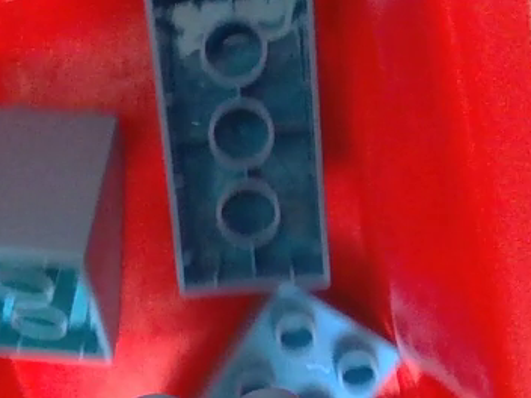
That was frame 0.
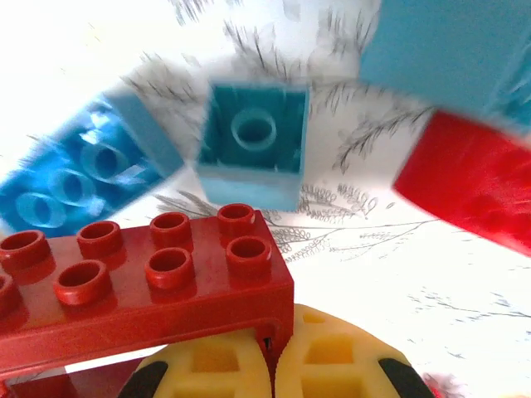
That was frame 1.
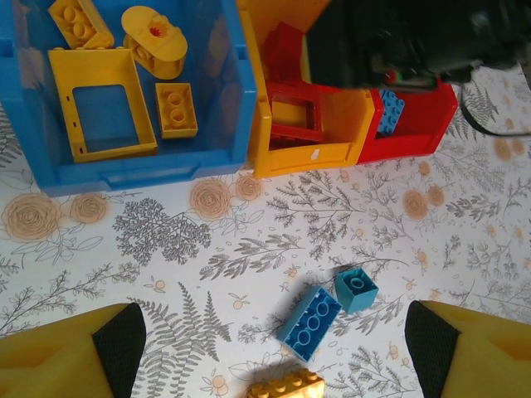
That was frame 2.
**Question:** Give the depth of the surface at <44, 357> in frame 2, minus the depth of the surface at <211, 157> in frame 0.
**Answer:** -1.9 inches.

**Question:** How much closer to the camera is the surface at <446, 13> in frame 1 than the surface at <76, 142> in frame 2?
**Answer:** 7.8 inches.

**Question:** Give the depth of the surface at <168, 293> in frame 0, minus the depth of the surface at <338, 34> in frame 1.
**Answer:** 1.6 inches.

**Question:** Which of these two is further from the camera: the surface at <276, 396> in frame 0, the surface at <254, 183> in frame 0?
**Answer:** The surface at <254, 183> in frame 0.

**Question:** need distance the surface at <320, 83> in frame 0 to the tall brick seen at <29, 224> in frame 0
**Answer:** 2.8 inches.

